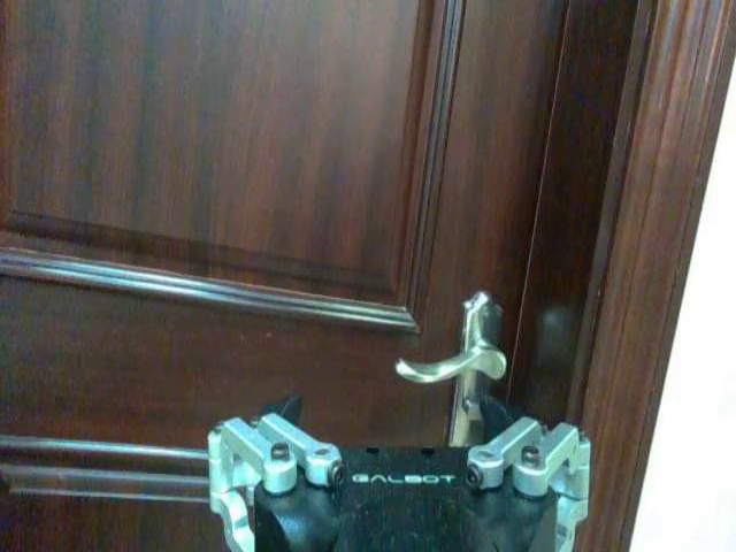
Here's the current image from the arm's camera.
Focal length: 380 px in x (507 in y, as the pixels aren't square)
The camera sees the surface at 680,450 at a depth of 0.37 metres.
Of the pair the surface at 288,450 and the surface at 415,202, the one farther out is the surface at 415,202.
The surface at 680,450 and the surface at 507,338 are 0.18 metres apart.
